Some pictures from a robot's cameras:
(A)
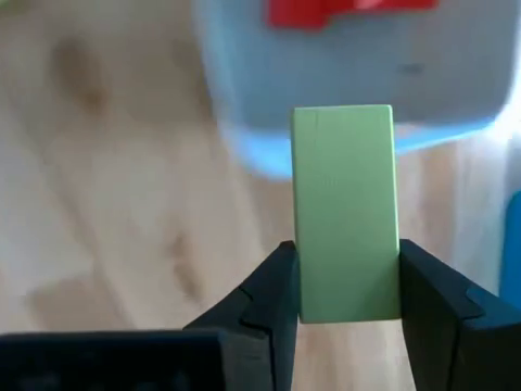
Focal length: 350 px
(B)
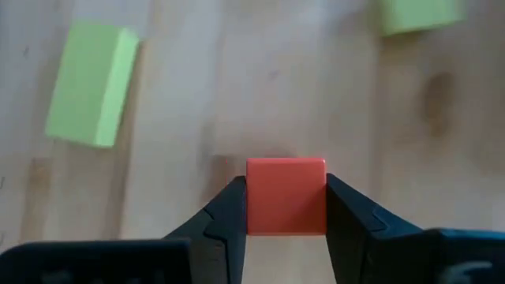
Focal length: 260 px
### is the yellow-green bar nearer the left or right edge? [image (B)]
left

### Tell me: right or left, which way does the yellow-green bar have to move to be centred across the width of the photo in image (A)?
left

